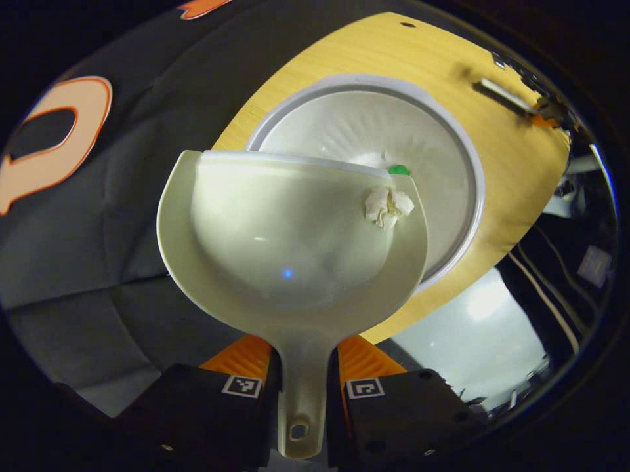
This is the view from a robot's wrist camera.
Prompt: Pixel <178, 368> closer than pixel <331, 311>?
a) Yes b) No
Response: a

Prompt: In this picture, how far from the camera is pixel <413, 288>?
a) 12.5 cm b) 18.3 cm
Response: a

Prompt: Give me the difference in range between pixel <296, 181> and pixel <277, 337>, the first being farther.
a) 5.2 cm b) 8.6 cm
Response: a

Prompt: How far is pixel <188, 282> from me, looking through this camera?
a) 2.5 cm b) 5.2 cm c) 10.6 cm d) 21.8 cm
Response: c

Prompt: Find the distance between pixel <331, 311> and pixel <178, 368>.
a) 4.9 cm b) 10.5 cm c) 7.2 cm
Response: b

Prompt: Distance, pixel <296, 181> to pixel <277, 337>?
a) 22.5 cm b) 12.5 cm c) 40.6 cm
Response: b

